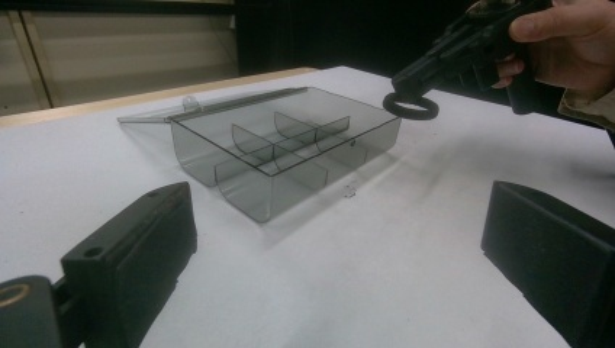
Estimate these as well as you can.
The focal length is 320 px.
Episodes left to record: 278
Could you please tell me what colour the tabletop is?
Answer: White
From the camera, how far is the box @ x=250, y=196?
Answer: 8.8 inches
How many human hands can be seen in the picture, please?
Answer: One hand
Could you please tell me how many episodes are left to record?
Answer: 278 episodes
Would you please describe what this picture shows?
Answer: A clear plastic compartment box with its lid open sits on a white table between two dark gripper fingers, while a person's hand at the upper right holds a black device with a dark ring at its tip.
